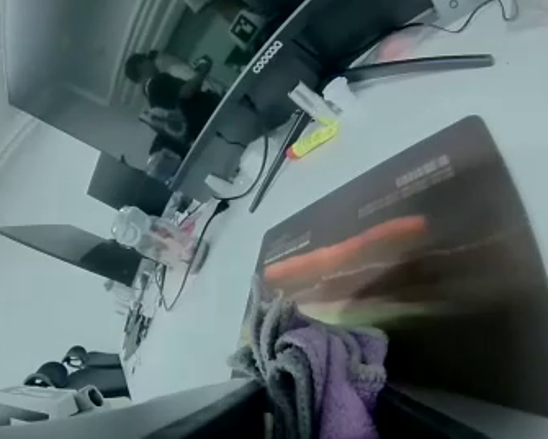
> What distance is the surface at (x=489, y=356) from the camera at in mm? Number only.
62
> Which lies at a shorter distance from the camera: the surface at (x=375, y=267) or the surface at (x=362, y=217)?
surface at (x=375, y=267)
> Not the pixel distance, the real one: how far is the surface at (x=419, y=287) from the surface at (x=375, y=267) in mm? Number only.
33
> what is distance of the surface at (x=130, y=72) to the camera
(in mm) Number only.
280
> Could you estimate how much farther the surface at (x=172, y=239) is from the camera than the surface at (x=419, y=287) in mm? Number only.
364
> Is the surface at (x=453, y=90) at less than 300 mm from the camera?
yes
